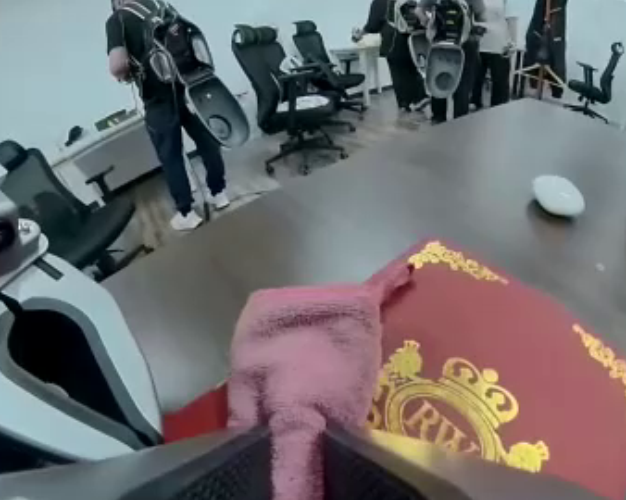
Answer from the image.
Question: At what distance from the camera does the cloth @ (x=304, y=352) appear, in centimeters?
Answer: About 12cm.

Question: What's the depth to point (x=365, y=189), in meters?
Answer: About 0.35m.

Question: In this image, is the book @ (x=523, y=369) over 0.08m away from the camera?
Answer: Yes.

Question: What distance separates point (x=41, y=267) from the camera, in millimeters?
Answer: About 105mm.

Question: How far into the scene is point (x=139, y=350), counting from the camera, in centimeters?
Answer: About 12cm.

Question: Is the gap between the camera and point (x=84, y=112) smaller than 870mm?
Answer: No.

